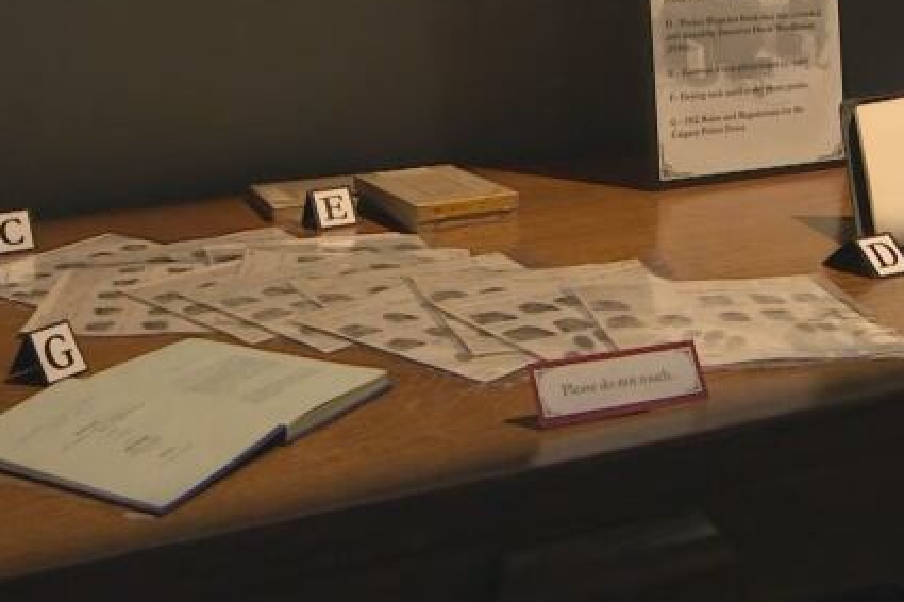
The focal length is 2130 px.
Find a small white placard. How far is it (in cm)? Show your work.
Position in the image: (617, 383)
Endpoints: (537, 396), (700, 369)
Size in pixels = √((700 − 537)² + (396 − 369)²) = 165 px
Actual size ≈ 12.6 cm
Depth = focal length × actual size ÷ size in pixels = 2130 × 12.6 ÷ 165 = 162.7 cm
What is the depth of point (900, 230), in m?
1.96
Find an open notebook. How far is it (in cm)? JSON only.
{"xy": [164, 420], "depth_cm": 158.9}
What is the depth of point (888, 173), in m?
1.98
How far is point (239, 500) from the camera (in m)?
1.48
